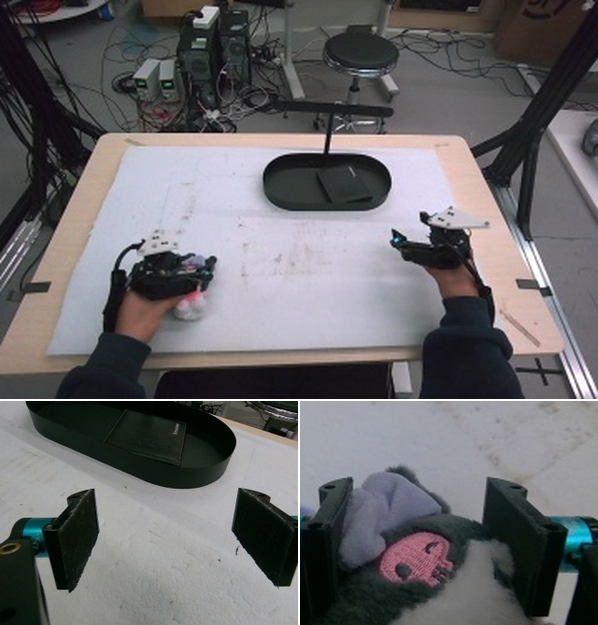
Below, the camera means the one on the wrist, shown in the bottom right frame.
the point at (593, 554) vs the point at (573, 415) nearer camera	the point at (593, 554)
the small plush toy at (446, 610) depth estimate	0.076 metres
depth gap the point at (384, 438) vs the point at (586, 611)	0.085 metres
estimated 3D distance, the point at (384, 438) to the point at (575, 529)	0.107 metres
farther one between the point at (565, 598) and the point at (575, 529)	the point at (565, 598)
